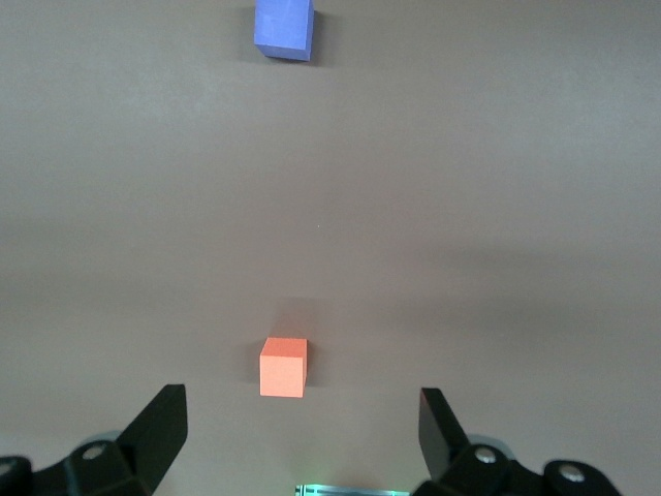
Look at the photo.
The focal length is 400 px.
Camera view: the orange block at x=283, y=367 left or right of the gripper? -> Left
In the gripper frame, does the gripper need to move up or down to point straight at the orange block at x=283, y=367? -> Down
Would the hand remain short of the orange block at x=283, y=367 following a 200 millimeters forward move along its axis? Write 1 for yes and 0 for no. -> 1
